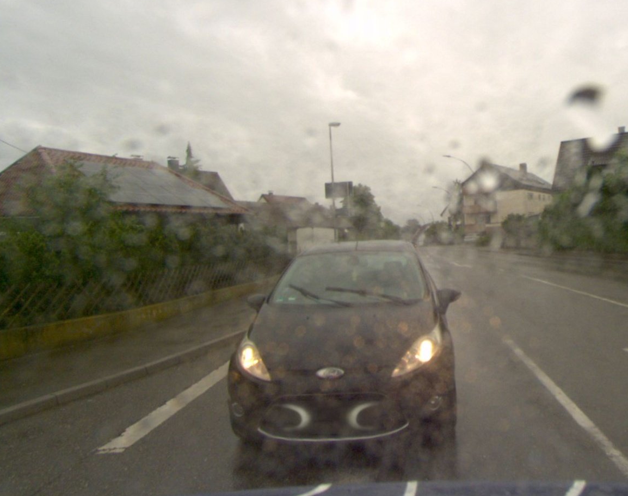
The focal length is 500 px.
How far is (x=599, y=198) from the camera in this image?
2275 cm

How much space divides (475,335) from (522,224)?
106 ft

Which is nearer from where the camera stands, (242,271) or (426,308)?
(426,308)

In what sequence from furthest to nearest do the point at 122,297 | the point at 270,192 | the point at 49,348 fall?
the point at 270,192, the point at 122,297, the point at 49,348

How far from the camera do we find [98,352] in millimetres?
8207

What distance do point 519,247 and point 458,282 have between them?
23.8 m

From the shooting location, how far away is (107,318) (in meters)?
8.99

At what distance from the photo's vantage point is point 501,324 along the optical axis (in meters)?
8.15

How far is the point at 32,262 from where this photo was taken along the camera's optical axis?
7908mm

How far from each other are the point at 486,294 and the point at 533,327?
4287 millimetres

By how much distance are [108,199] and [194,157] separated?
35.9 m

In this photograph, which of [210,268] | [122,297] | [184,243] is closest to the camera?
[122,297]

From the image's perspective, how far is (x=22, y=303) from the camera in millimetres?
7622

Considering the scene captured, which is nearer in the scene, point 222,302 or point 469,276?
point 222,302

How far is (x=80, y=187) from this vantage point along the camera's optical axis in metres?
12.7

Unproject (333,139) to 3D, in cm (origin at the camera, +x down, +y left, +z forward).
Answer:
(-622, -141, 2850)

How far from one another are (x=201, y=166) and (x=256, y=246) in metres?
34.5

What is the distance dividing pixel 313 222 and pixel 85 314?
110ft

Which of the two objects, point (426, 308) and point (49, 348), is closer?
point (426, 308)

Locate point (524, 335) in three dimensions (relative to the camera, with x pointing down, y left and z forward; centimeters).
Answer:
(135, -329, 719)

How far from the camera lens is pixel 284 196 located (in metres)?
77.8

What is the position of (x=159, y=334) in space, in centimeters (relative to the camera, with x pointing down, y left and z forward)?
(146, 247, 917)

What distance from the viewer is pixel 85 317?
27.8 feet
